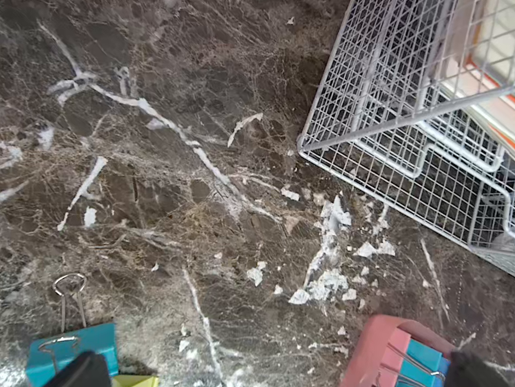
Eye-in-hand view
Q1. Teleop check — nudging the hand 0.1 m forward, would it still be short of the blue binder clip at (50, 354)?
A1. No.

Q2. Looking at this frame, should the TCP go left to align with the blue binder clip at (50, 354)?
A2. Yes.

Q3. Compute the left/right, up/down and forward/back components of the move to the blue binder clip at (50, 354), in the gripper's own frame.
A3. 0.138 m to the left, 0.107 m down, 0.086 m forward.

